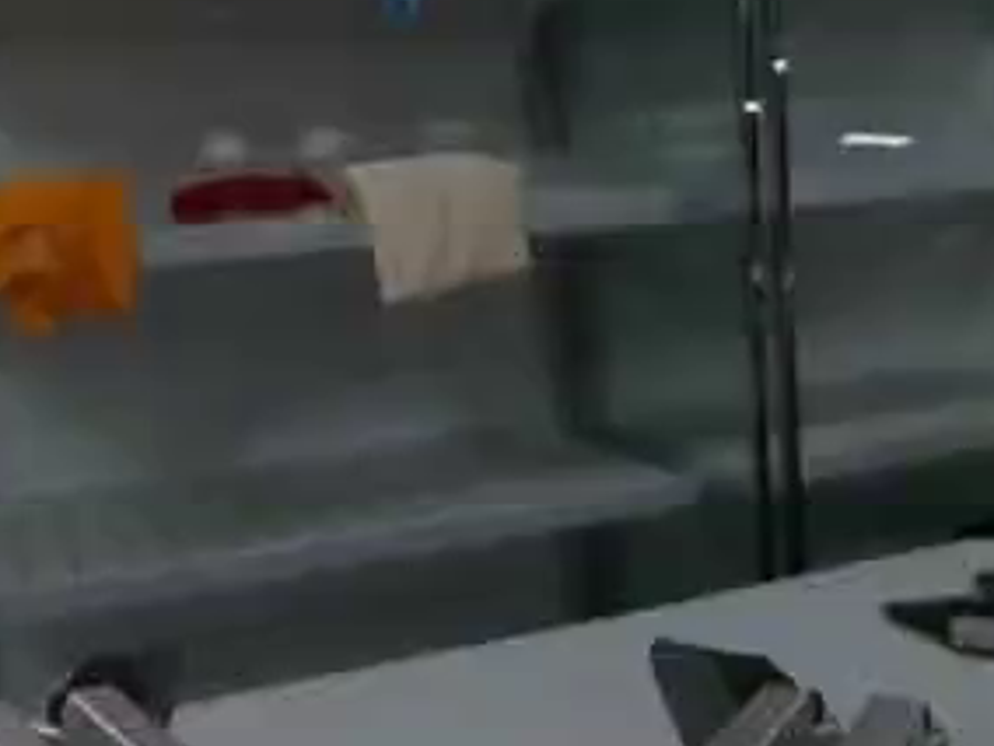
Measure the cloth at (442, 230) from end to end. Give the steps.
Real size ≈ 15.6 cm
Endpoints: (430, 155), (453, 290)
Size in the image = √((453 − 430)² + (290 − 155)²) = 137 px
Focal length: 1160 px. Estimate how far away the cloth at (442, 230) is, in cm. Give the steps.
Depth = focal length × real size ÷ size in the image = 1160 × 15.6 ÷ 137 = 132.1 cm
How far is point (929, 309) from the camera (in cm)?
202.6
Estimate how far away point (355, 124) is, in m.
1.694
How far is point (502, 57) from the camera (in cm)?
174.9
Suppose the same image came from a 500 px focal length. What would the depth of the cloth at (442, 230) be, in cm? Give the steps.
Depth = focal length × real size ÷ size in the image = 500 × 15.6 ÷ 137 = 56.9 cm
